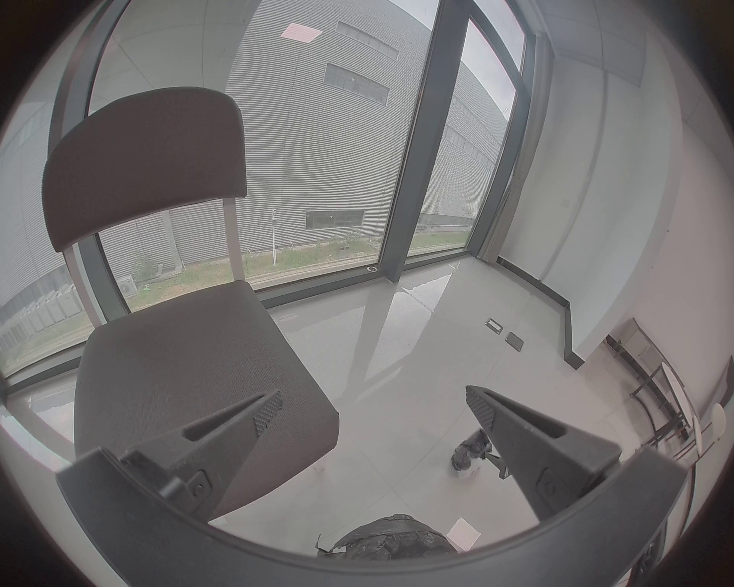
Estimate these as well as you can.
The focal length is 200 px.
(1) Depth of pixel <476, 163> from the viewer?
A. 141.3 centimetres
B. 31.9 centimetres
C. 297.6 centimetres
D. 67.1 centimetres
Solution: A
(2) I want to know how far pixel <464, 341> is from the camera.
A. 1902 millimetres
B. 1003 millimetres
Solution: B
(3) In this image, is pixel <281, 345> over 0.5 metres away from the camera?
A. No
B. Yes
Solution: A
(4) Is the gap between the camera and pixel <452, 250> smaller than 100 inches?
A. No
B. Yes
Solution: B
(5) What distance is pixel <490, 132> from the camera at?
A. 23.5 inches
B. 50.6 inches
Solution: B
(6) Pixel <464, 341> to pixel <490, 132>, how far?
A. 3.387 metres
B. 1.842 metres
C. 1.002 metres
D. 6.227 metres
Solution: B
